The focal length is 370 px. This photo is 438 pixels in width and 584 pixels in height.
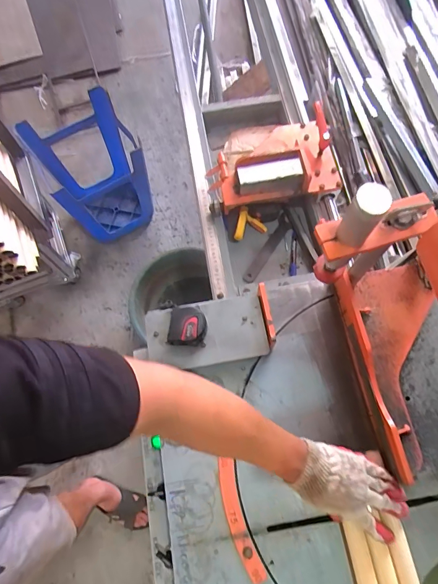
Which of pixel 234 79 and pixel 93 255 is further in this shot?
pixel 234 79

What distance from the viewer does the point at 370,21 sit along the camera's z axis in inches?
71.14

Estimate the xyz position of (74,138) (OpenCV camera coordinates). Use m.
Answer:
(-0.611, -0.650, 1.552)

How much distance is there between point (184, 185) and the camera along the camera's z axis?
1582 mm

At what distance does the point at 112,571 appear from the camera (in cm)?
109.4

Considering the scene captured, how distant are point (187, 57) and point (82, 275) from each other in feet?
2.831

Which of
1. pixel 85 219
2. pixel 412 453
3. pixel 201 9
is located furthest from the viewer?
pixel 201 9

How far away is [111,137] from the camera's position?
4.453ft

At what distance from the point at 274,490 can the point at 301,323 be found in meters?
0.274

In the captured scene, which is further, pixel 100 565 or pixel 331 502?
pixel 100 565

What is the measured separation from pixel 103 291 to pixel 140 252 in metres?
0.214

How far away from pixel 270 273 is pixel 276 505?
44.5 centimetres

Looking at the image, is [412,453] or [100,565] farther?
[100,565]

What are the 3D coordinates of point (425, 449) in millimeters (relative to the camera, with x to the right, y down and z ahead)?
(328, 249, 581)

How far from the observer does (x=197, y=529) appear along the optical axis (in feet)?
1.818

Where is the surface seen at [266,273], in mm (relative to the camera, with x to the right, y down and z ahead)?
(105, -42, 811)

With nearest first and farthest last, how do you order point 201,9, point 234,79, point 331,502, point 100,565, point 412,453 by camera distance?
point 331,502
point 412,453
point 100,565
point 201,9
point 234,79

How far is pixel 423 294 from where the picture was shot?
653mm

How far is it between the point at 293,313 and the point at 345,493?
29.6 centimetres

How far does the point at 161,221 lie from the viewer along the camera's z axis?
150.1 cm

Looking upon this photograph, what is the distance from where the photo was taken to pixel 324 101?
1678 mm

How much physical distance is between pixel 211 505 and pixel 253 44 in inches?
76.26

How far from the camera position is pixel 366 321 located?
2.108 ft
